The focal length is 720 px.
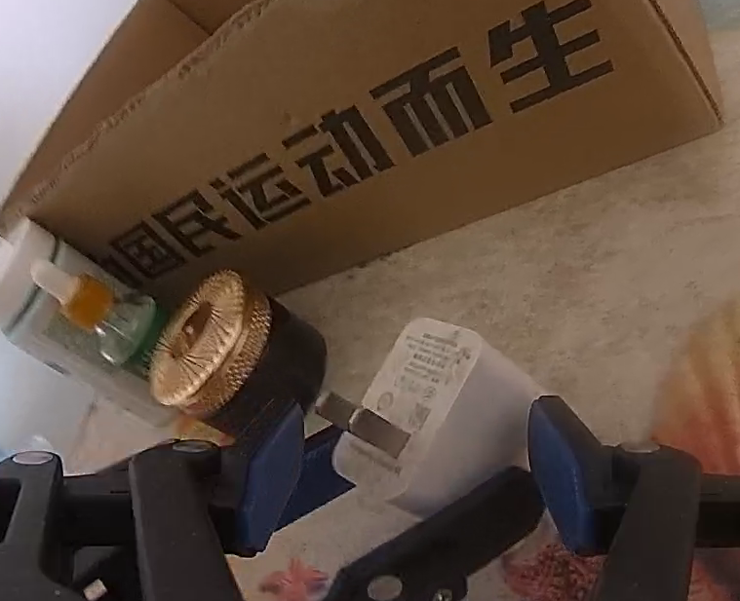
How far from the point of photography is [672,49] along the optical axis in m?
0.174

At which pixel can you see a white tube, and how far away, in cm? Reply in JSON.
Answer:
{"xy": [18, 297], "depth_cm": 27.7}

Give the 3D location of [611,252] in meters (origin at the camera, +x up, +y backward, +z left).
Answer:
(0.013, -0.203, -0.070)

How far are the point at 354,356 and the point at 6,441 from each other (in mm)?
747

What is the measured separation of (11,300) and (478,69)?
208 millimetres

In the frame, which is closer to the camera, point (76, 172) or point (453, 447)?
point (453, 447)

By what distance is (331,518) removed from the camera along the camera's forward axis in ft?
0.744

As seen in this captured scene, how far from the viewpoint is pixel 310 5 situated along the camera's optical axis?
18.0 cm

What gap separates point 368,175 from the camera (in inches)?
9.44

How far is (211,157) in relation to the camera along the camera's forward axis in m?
0.243

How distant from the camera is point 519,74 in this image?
7.49 inches

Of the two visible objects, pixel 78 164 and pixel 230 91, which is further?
pixel 78 164

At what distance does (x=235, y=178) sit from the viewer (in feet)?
0.823

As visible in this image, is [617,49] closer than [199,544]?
No

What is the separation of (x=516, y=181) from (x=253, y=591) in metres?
0.163

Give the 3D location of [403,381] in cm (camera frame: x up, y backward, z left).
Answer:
(-1.6, -14.1, -0.6)

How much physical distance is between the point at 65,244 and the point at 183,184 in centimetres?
7.8

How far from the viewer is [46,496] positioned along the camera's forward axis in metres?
0.080
